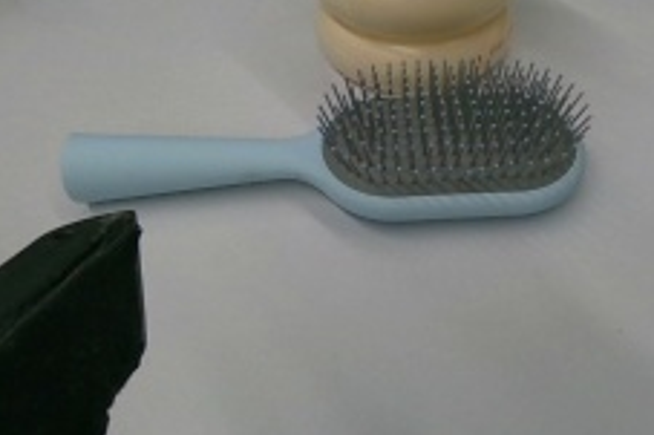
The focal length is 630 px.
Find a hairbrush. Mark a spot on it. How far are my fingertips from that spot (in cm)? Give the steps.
Where the fingertips would meet: pixel (420, 223), depth ≈ 11.2 cm
Hairbrush: pixel (450, 142), depth ≈ 26.0 cm
Ahead = object depth − fingertip depth = 26.0 − 11.2 = 14.8 cm
Right of the fingertips ≈ 2.4 cm
Down from the fingertips ≈ -2.5 cm
Straight-line distance = √(ahead² + right² + down²) = √(14.8² + 2.4² + (-2.5)²) = 15.2 cm
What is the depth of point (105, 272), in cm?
7.8
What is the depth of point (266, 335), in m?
0.23
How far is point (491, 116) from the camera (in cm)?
27.2
